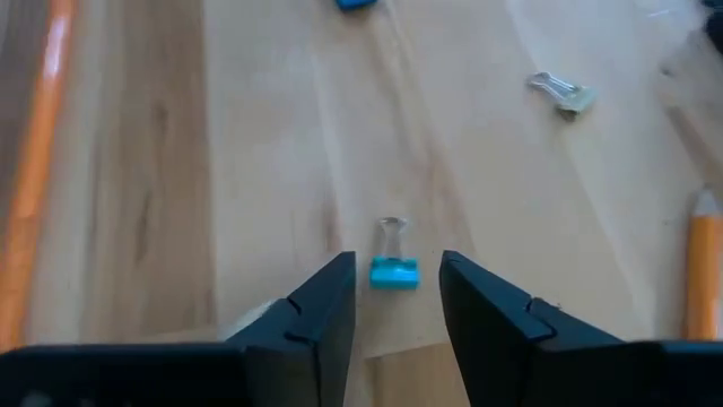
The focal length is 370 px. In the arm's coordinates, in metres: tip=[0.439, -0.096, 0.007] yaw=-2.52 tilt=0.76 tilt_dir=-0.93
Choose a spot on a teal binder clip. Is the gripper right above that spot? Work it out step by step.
Teal binder clip: at (392, 270)
Spot straight below the gripper: (401, 275)
Error right in the image ≈ -0.003 m
Error up in the image ≈ 0.001 m
Image right, in the arm's axes = (cos(yaw), sin(yaw)) = (cos(-2.52), sin(-2.52)) = (-0.813, -0.582)
Image up, in the arm's axes = (-sin(yaw), cos(yaw)) = (0.582, -0.813)
Move = error right × image right + error up × image up = -0.003 × (-0.813, -0.582) + 0.001 × (0.582, -0.813) = (0.003, 0.001) m
Goal = tip + move = (0.439, -0.096) + (0.003, 0.001) = (0.442, -0.095) m
Length of the move = √(0.003² + 0.001²) = 0.003 m
Lined up (within 0.02 m)? 0.003 < 0.02, so yes
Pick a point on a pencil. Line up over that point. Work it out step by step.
Pencil: at (702, 303)
Spot straight below the gripper: (401, 275)
Error right in the image ≈ 0.096 m
Error up in the image ≈ -0.008 m
Image right, in the arm's axes = (cos(yaw), sin(yaw)) = (cos(-2.52), sin(-2.52)) = (-0.813, -0.582)
Image up, in the arm's axes = (-sin(yaw), cos(yaw)) = (0.582, -0.813)
Move = error right × image right + error up × image up = 0.096 × (-0.813, -0.582) + (-0.008) × (0.582, -0.813) = (-0.083, -0.049) m
Goal = tip + move = (0.439, -0.096) + (-0.083, -0.049) = (0.356, -0.145) m
Length of the move = √((-0.083)² + (-0.049)²) = 0.096 m
Lined up to begin with (within 0.02 m)? 0.096 ≥ 0.02, so no
